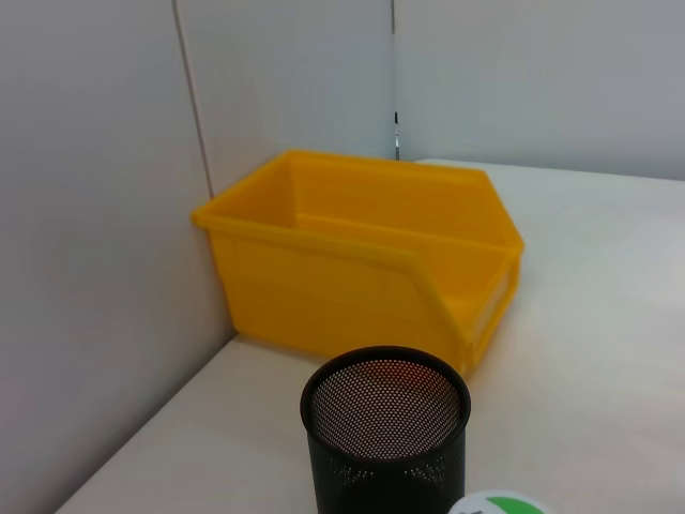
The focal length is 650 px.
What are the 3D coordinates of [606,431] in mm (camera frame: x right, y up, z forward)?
(176, -111, 427)

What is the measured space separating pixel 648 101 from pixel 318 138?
38.0cm

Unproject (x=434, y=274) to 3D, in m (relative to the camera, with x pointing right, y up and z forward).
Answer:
(0.085, -0.013, 0.559)

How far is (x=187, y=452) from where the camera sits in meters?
0.443

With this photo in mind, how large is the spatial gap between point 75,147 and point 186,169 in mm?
103

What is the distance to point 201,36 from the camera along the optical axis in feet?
1.551

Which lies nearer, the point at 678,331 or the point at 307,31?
the point at 678,331

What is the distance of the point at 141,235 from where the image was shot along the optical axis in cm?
44.7

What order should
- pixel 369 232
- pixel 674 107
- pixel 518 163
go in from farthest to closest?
1. pixel 518 163
2. pixel 674 107
3. pixel 369 232

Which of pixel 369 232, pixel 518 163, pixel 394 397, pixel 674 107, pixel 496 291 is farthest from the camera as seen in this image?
pixel 518 163

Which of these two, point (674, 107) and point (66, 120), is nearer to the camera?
point (66, 120)

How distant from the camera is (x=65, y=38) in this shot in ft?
1.203

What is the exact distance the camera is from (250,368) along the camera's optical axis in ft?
1.690

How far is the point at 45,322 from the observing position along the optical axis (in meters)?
0.388

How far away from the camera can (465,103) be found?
82.3 cm

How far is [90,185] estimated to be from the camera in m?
0.400

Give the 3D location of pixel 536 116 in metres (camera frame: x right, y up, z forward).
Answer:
(0.244, 0.174, 0.796)

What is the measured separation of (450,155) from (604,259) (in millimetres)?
307

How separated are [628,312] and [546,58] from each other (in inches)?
14.03

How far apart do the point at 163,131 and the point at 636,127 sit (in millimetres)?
561

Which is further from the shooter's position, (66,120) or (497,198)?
(497,198)

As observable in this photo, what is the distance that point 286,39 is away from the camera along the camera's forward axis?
1.906ft

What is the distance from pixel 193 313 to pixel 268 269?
0.075 metres
